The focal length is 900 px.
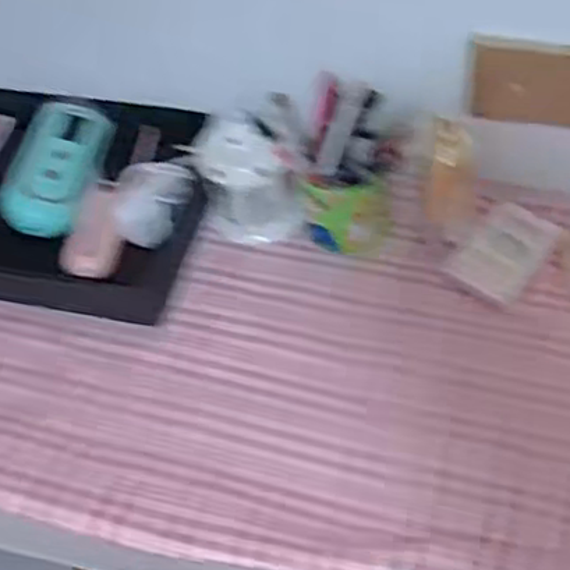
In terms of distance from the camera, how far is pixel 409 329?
795 millimetres

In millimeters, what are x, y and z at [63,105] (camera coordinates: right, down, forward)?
(-220, -179, 902)

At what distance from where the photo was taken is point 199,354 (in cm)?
82.3

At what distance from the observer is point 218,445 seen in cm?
76.5

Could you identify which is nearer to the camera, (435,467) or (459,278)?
(435,467)

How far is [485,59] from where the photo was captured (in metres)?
0.764

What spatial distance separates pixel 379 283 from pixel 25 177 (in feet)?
1.116

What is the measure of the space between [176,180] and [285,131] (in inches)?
4.56

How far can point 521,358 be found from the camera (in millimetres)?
764

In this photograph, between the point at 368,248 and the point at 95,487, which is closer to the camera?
the point at 95,487

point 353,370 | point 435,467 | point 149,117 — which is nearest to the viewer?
point 435,467

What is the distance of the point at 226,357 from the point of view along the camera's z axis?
2.688 ft

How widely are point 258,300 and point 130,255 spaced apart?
0.125m

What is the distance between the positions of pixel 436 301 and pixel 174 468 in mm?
266

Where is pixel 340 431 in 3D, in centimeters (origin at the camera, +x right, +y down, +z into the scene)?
(4.7, 12.3, 76.3)

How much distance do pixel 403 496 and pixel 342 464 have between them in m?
0.060

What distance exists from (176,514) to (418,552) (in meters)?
0.191

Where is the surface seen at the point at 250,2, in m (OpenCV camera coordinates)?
(-0.037, -0.295, 0.931)

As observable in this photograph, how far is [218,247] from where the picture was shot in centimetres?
85.3

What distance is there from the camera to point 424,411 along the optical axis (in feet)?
2.469

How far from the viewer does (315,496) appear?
0.719m

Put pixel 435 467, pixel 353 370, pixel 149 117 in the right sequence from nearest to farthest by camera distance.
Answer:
pixel 435 467 < pixel 353 370 < pixel 149 117

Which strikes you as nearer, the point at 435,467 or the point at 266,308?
the point at 435,467
